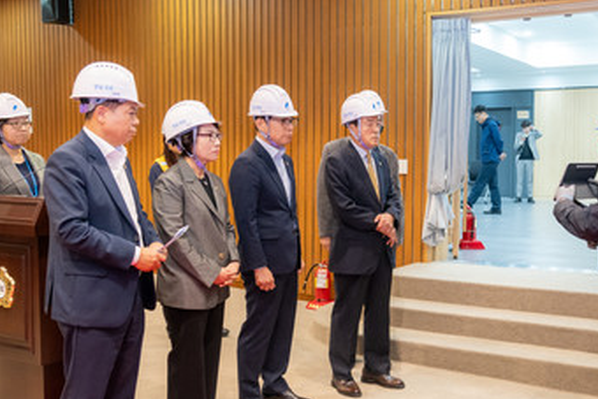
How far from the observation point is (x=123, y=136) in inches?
122

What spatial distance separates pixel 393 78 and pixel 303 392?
3.56m

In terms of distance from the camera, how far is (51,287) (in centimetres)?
306

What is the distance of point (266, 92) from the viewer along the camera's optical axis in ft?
13.0

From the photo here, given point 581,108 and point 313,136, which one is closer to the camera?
point 313,136

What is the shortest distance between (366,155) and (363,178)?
0.59ft

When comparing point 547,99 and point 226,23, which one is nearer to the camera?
point 226,23

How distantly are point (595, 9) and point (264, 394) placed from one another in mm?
4279

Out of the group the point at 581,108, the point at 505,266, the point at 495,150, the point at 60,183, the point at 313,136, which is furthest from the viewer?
the point at 581,108

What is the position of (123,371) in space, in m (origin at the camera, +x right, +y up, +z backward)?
(-0.75, -0.75, -3.20)

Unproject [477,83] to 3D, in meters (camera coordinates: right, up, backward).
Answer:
(4.23, 2.76, -16.58)

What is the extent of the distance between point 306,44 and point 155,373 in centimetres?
392

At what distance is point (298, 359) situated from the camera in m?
5.26

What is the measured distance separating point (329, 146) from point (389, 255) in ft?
2.62

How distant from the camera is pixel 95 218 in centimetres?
297

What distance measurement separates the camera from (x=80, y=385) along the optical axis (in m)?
2.98

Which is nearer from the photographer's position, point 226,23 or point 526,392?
point 526,392

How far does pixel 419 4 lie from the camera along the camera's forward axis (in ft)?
22.1

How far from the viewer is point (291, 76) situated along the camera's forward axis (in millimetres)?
7671

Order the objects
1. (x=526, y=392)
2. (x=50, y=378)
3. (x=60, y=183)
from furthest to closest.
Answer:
(x=526, y=392), (x=50, y=378), (x=60, y=183)

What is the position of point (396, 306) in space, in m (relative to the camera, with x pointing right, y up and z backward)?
(0.77, -0.85, -5.57)

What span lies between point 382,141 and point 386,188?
252 centimetres

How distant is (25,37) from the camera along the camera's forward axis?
33.2 feet
